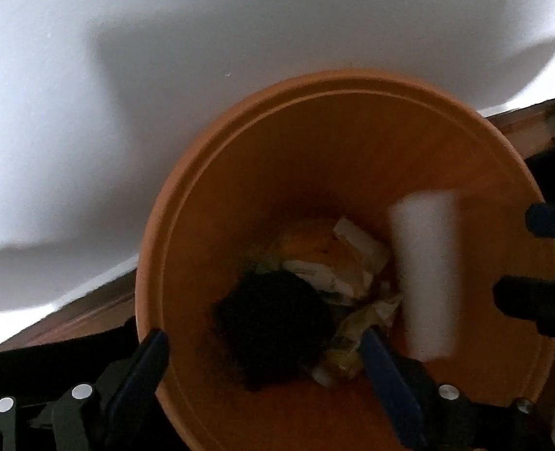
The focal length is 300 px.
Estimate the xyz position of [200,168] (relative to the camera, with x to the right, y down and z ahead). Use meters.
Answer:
(-0.035, -0.027, 0.134)

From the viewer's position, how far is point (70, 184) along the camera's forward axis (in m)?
0.113

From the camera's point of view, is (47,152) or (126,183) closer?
(47,152)

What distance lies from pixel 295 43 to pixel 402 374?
126mm

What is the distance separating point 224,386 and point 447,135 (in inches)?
7.70

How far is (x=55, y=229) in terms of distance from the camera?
0.434 feet

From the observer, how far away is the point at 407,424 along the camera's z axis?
64 mm

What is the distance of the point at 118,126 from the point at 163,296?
0.077m

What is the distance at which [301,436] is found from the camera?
14.2 cm

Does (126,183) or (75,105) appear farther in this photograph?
(126,183)

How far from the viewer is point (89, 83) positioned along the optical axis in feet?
0.252

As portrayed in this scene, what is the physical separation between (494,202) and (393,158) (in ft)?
0.254

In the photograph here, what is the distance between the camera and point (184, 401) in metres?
0.112

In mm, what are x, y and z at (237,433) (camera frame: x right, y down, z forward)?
(-20, 105, 124)

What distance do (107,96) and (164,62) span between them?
23mm

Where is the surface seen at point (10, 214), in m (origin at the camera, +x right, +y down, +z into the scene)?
(-0.126, -0.009, 0.100)

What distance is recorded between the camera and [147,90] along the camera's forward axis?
0.095 meters

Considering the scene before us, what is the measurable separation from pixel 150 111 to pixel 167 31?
37mm

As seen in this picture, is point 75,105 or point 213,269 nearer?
point 75,105

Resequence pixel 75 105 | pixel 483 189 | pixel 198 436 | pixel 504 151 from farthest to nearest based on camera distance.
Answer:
pixel 483 189 → pixel 504 151 → pixel 198 436 → pixel 75 105

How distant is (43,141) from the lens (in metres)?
0.083

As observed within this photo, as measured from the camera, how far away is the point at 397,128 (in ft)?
0.528

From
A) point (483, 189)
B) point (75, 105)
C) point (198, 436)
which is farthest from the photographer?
point (483, 189)
